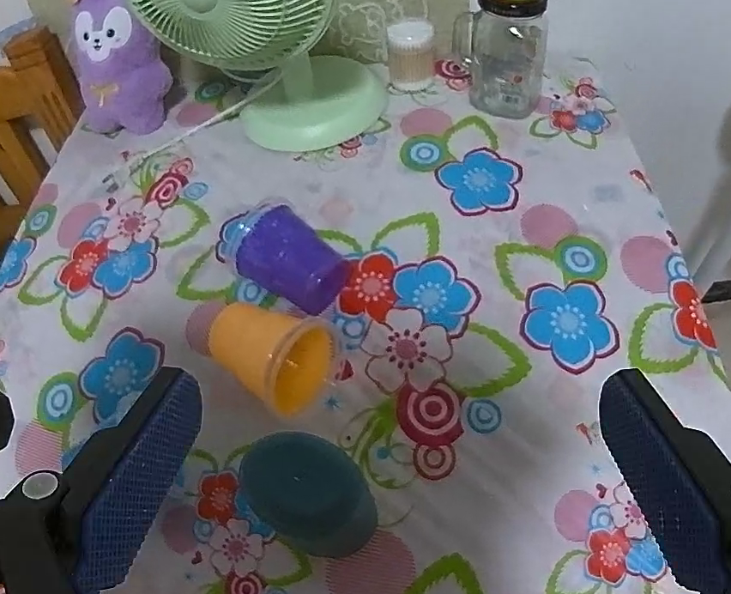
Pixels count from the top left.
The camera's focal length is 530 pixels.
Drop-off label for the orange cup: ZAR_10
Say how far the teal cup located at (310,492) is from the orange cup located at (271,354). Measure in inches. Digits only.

4.4

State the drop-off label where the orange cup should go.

ZAR_10

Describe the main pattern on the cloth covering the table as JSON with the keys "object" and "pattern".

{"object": "tablecloth", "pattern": "colorful flowers, leaves and circles"}

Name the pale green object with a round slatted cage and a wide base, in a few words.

An electric fan

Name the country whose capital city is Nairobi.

Kenya

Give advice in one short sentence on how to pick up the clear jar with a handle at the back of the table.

Grip it gently but firmly and keep it upright, since it could break if dropped.

